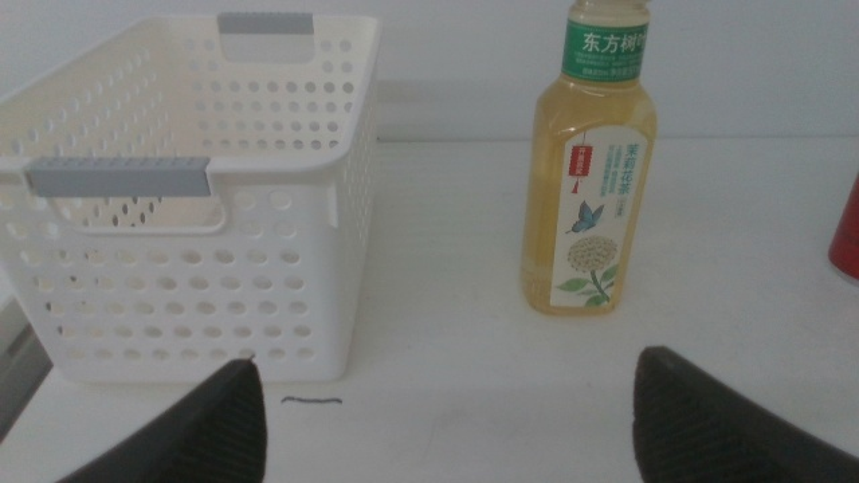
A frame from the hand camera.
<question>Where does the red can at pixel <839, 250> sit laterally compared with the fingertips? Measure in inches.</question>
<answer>Right: 10.7 inches.</answer>
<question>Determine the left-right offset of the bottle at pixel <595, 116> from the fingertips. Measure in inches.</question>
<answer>Right: 3.0 inches.</answer>
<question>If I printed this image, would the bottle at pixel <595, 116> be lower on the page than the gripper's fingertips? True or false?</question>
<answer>False.</answer>
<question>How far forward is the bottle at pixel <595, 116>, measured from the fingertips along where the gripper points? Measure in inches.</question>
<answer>7.8 inches.</answer>
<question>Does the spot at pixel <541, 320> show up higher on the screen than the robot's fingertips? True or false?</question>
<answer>True.</answer>
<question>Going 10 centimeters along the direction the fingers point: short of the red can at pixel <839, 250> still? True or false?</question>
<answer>True.</answer>
